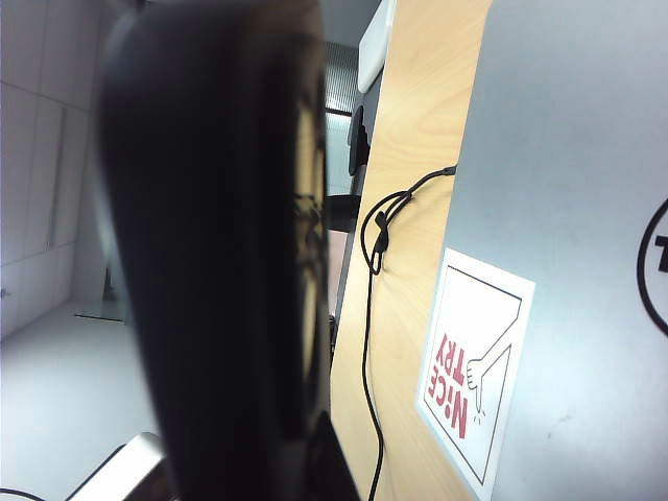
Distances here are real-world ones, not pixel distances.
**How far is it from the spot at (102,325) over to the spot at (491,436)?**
4782 millimetres or so.

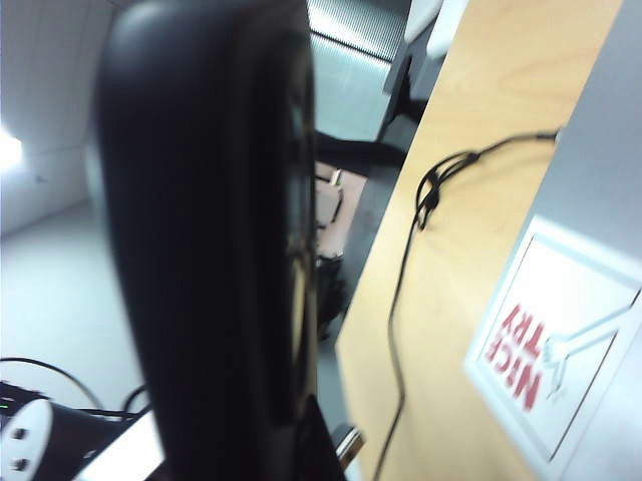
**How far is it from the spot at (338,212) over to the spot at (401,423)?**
4680 millimetres or so.

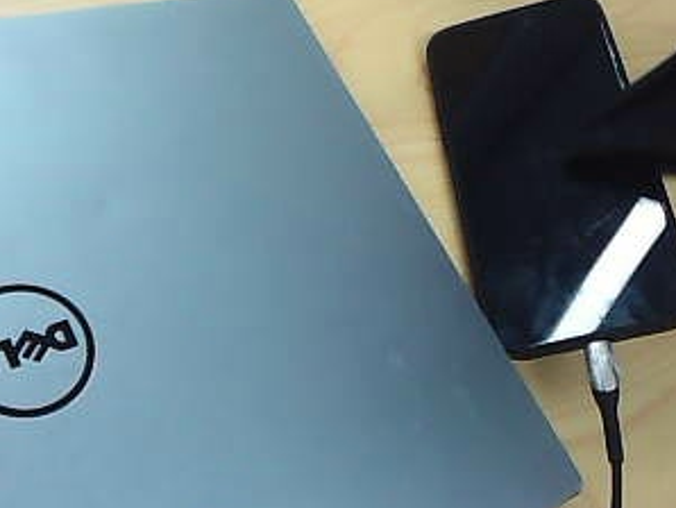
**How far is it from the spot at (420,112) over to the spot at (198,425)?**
197 millimetres or so.

